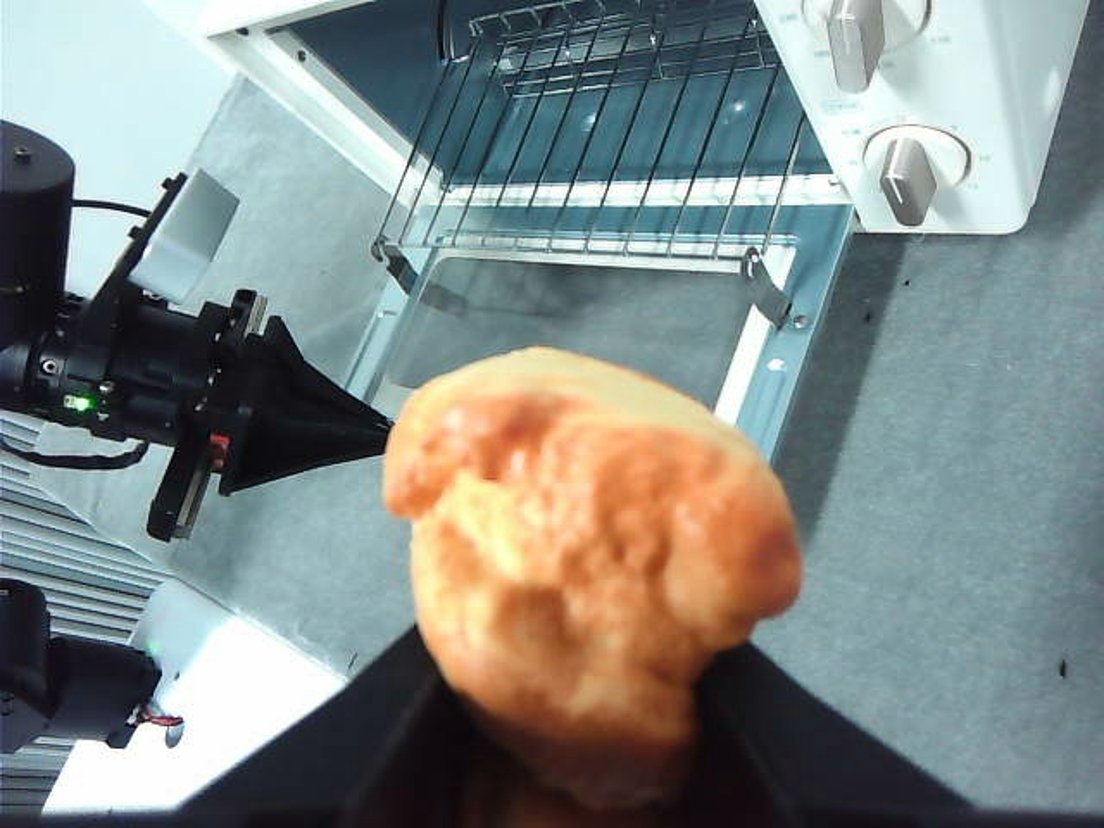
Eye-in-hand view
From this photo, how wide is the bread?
around 43 mm

